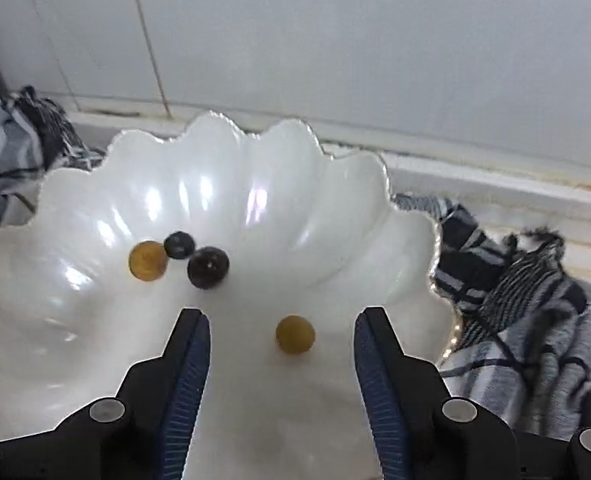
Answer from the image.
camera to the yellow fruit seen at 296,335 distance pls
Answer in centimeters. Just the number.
27.2
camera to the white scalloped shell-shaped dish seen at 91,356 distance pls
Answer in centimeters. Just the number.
28.4
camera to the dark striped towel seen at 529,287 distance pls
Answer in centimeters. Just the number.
26.0
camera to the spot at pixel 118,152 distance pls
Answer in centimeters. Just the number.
32.0
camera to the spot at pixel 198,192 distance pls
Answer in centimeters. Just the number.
33.6
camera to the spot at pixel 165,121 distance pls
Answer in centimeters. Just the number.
37.8
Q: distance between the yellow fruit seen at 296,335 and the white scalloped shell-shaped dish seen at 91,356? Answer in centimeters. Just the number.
13.5
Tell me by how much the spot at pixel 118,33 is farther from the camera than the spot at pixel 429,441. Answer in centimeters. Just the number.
24.6
